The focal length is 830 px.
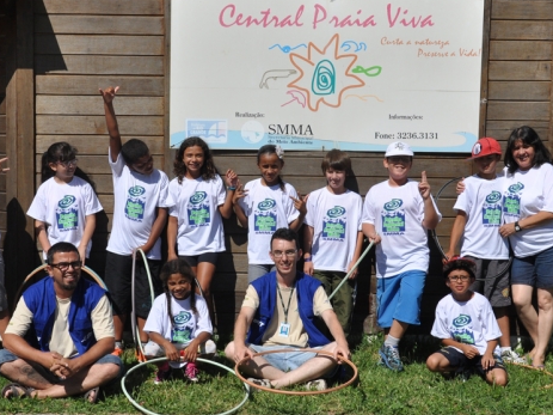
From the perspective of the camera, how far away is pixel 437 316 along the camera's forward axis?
6266 mm

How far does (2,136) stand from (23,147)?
0.26m

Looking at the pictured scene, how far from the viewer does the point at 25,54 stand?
6943mm

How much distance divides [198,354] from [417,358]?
188 centimetres

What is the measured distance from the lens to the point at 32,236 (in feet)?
23.2

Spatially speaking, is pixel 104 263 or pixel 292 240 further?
pixel 104 263

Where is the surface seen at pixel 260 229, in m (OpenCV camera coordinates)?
(-0.13, 0.18, 6.76)

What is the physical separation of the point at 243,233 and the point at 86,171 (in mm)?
1447

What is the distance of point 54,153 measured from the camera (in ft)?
21.9

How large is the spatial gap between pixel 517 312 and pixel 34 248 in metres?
4.11

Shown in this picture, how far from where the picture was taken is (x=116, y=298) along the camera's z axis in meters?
6.76

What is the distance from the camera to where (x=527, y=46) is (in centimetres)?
717

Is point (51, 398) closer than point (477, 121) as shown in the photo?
Yes

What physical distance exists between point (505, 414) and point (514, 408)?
9cm

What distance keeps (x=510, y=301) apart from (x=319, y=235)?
1.66 m

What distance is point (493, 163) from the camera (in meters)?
6.80

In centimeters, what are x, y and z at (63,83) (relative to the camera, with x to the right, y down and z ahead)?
(-181, -106, 703)

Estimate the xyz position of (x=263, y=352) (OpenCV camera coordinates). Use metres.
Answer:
(-0.09, 1.01, 5.78)

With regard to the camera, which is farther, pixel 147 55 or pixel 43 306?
pixel 147 55

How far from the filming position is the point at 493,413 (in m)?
5.44

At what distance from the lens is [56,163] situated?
21.9 ft
